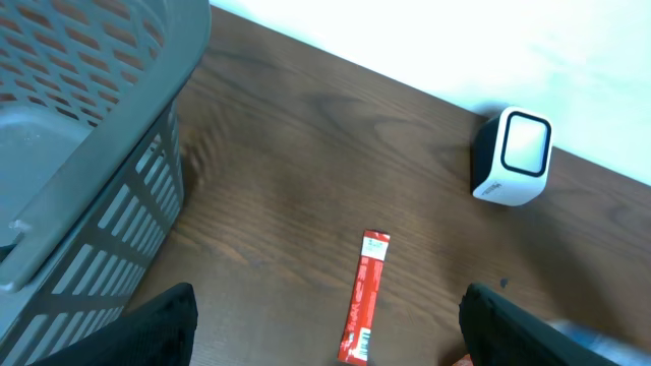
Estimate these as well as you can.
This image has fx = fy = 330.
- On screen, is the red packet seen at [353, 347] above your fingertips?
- No.
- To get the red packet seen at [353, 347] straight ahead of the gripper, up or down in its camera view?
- Should be down.
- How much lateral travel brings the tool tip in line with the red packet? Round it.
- 1 inch right or so.
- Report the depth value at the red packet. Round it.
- 15 inches, roughly.
